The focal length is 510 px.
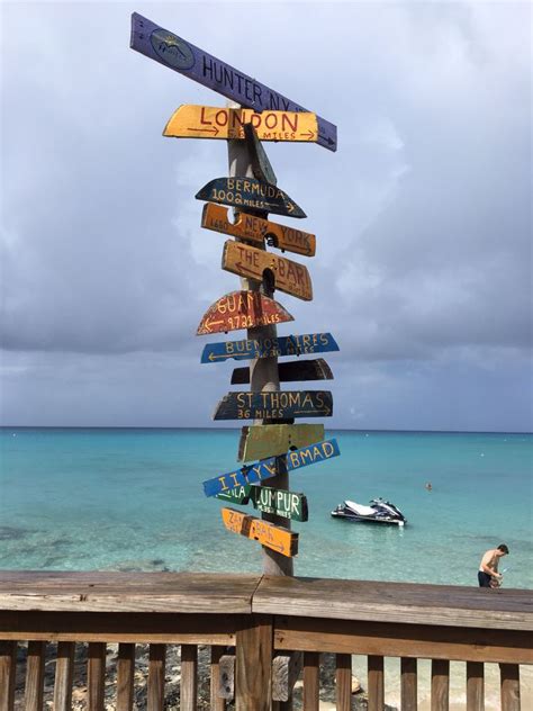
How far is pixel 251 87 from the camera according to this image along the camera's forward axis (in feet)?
12.1

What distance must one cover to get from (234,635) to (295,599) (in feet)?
1.14

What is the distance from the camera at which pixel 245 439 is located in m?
3.06

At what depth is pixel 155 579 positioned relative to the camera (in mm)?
2578

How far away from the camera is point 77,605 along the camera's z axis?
7.60ft

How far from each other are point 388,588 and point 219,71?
11.1ft

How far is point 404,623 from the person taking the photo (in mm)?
2281

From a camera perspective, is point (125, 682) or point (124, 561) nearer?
point (125, 682)

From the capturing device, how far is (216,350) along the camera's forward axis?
3.23m

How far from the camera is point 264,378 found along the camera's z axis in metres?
3.27

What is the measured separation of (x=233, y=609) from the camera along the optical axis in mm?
2307

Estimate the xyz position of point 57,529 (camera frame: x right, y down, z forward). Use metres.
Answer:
(-10.27, 8.55, 25.28)

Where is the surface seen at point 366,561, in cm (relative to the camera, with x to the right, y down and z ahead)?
(347, 719, 1791)

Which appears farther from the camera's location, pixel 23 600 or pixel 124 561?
pixel 124 561

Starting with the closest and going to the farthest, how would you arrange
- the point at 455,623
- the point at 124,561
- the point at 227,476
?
the point at 455,623, the point at 227,476, the point at 124,561

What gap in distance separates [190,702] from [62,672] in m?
0.63

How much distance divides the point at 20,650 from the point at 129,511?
80.8 ft

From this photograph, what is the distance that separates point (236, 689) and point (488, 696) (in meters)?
7.61

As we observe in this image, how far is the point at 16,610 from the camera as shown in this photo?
2.35 metres

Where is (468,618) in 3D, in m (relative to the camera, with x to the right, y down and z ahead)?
(0.87, 1.13, 2.21)

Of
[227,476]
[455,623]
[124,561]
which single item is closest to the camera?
[455,623]

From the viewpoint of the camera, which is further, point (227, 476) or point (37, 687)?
point (227, 476)

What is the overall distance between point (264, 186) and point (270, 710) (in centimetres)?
302
